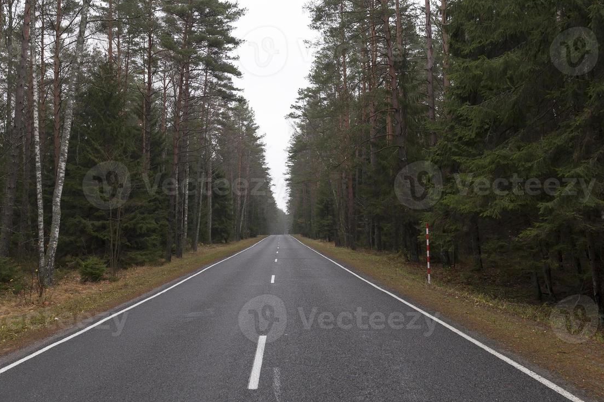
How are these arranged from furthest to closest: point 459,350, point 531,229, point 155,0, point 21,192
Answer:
1. point 21,192
2. point 155,0
3. point 531,229
4. point 459,350

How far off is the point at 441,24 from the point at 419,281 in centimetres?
972

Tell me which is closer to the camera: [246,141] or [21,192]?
[21,192]

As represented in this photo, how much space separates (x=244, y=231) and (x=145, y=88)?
45.3m

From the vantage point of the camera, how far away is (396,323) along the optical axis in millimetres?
8081

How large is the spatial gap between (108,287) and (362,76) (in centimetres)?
2001

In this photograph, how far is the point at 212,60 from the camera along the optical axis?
75.2ft

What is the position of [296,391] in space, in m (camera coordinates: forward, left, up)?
(4.75, 0.08, -2.19)

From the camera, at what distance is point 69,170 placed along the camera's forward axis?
64.4 feet

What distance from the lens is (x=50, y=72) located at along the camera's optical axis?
24.1 meters

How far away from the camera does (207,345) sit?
6526mm

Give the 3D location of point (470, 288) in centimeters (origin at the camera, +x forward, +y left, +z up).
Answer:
(1469, -584, -305)

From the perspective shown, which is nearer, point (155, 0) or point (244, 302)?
point (244, 302)

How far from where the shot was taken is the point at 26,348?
6567 millimetres

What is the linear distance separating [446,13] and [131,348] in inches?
561

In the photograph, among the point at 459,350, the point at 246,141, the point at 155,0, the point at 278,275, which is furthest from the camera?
the point at 246,141

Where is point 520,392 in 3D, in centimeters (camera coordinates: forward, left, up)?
(479, -243, -214)

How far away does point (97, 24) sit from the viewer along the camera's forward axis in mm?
19343

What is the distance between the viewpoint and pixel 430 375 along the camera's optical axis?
17.3 ft

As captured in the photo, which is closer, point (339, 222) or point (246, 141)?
point (339, 222)

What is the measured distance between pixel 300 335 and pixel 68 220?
53.3 ft

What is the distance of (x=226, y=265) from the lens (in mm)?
20136

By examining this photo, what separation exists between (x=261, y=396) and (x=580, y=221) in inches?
299
